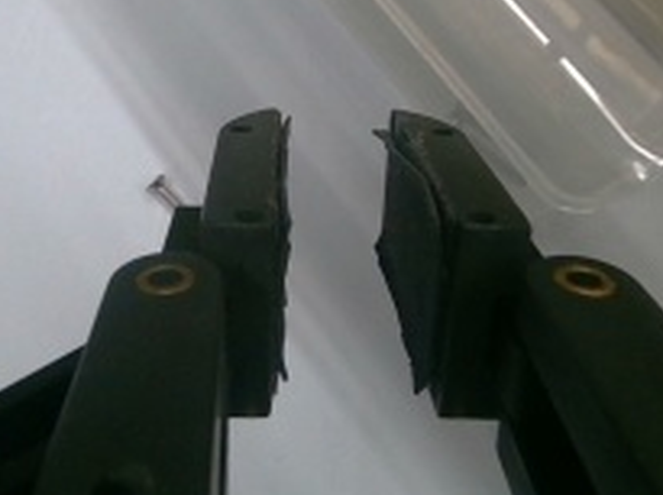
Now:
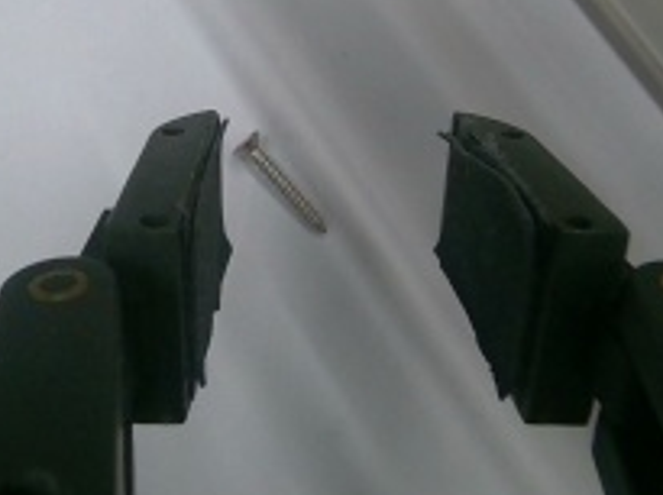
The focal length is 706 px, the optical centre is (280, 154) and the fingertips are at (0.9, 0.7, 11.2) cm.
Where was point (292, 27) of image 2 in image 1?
[188, 100]
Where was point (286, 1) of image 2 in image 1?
[184, 82]
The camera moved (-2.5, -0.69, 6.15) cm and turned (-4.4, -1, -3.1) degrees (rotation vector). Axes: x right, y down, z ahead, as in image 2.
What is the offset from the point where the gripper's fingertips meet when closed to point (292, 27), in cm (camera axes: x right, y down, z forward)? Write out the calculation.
In image 1: (188, 100)
Lens distortion: small
Corrected for the turn = (188, 100) rotated by (4.4, 1, 3.1) degrees = (204, 41)
Disparity in x = 204 − 292 = -88 px
Pixels from centre = 204 − 280 = -76 px
Depth = (focal length × move right − pixels from centre × move ahead) ÷ disparity = (706 × (-2.5) − (-76) × 6.15) ÷ (-88) = (-1765 − (-467.4)) ÷ (-88) = -1297.6 ÷ (-88) = 14.7 cm
Right of the camera = (x − centre x) × depth ÷ focal length = (292 − 280) × 14.7 ÷ 706 = 0.2 cm
Down from the camera = (y − centre y) × depth ÷ focal length = (27 − 154) × 14.7 ÷ 706 = -2.6 cm
Offset = (right, down, depth) − fingertips = (0.2, -2.6, 14.7) − (0.9, 0.7, 11.2) = (-0.7, -3.3, 3.5) cm
Is that point where the fingertips would close? no
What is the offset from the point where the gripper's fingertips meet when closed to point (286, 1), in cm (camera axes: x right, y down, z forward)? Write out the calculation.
In image 1: (184, 82)
Lens distortion: small
Corrected for the turn = (184, 82) rotated by (4.4, 1, 3.1) degrees = (201, 22)
Disparity in x = 201 − 286 = -85 px
Pixels from centre = 201 − 280 = -79 px
Depth = (focal length × move right − pixels from centre × move ahead) ÷ disparity = (706 × (-2.5) − (-79) × 6.15) ÷ (-85) = (-1765 − (-485.85)) ÷ (-85) = -1279.15 ÷ (-85) = 15.0 cm
Right of the camera = (x − centre x) × depth ÷ focal length = (286 − 280) × 15.0 ÷ 706 = 0.1 cm
Down from the camera = (y − centre y) × depth ÷ focal length = (1 − 154) × 15.0 ÷ 706 = -3.3 cm
Offset = (right, down, depth) − fingertips = (0.1, -3.3, 15.0) − (0.9, 0.7, 11.2) = (-0.8, -4.0, 3.8) cm
Is that point where the fingertips would close? no
